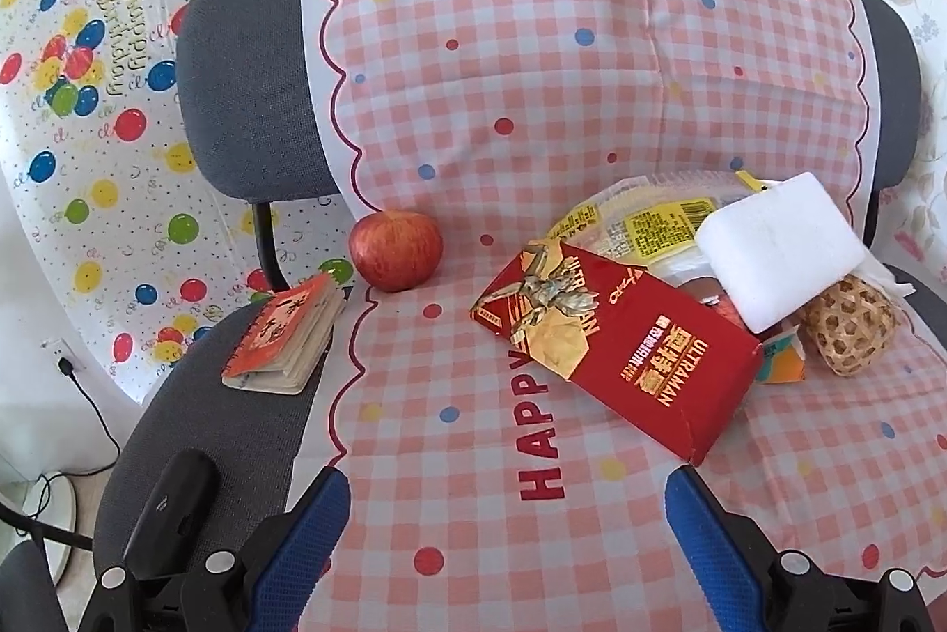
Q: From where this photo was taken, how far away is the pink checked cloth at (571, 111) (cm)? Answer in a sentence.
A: The depth of the pink checked cloth at (571, 111) is 29.7 cm.
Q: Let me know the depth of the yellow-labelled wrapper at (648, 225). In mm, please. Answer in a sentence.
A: From the viewpoint of this photo, the yellow-labelled wrapper at (648, 225) is 271 mm away.
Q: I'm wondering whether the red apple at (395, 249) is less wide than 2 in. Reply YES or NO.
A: NO
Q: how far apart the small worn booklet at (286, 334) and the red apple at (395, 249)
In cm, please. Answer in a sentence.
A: The distance from the small worn booklet at (286, 334) to the red apple at (395, 249) is 11.1 cm.
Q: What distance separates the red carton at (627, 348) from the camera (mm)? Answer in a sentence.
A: Measured from the camera, the red carton at (627, 348) is 232 mm away.
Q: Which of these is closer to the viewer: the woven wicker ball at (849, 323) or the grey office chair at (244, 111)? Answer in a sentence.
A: Of the woven wicker ball at (849, 323) and the grey office chair at (244, 111), the camera is closer to the woven wicker ball.
